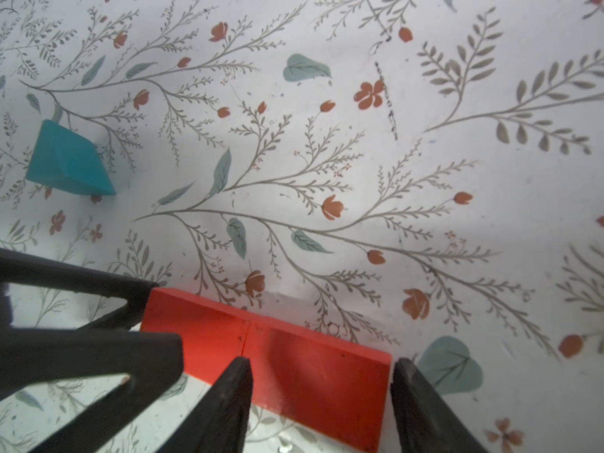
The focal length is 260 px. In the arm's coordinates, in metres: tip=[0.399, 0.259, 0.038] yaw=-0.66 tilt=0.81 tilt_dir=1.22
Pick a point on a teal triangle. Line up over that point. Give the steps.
Teal triangle: at (68, 160)
Going straight down, the gripper lands at: (326, 372)
Offset right in the picture ≈ -0.168 m
Offset up in the picture ≈ 0.106 m
Picture right, in the arm's axes = (cos(yaw), sin(yaw)) = (cos(-0.66), sin(-0.66)) = (0.790, -0.613)
Picture up, in the arm's axes = (-sin(yaw), cos(yaw)) = (0.613, 0.790)
Move = offset right × picture right + offset up × picture up = -0.168 × (0.790, -0.613) + 0.106 × (0.613, 0.790) = (-0.068, 0.187) m
Target = tip + move = (0.399, 0.259) + (-0.068, 0.187) = (0.331, 0.446) m
Distance to move = √((-0.068)² + 0.187²) = 0.199 m
Lined up already (within 0.02 m)? 0.199 ≥ 0.02, so no
